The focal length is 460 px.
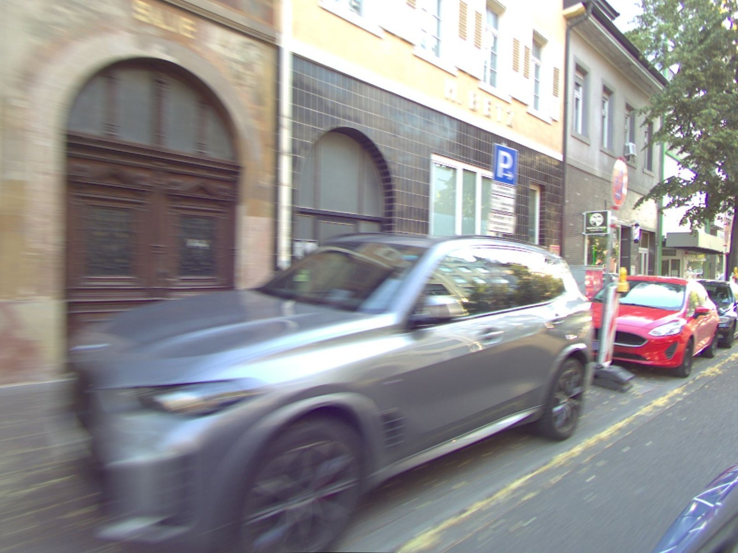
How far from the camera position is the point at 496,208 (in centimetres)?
764

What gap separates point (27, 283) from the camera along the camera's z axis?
467 cm

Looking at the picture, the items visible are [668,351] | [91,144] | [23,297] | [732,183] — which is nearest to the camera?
[23,297]

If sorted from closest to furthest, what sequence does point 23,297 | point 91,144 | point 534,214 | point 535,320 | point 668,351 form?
point 535,320, point 23,297, point 91,144, point 668,351, point 534,214

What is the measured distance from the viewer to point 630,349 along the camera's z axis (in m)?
7.14

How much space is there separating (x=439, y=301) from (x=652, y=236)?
21.6 meters

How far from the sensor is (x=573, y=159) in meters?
14.2

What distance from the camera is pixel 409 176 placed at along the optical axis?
8.96m

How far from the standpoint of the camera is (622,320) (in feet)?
24.0

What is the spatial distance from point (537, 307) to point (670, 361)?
433cm

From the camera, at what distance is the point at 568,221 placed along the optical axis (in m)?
14.1

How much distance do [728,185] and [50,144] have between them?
17.7 metres

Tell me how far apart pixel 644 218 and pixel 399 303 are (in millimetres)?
19620

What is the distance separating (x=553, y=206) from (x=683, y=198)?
165 inches

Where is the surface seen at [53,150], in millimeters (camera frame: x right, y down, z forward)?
(-3459, -1326, 4795)

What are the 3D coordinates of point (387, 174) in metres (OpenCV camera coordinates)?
(0.34, -1.86, 8.70)

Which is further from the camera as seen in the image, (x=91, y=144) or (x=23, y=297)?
(x=91, y=144)

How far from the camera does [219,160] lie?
630 cm

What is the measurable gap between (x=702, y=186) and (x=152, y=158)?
15716 mm

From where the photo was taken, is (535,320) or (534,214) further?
(534,214)

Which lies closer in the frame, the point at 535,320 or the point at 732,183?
the point at 535,320

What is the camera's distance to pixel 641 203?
16.6 metres

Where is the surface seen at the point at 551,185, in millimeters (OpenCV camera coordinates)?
(5129, -2482, 13272)
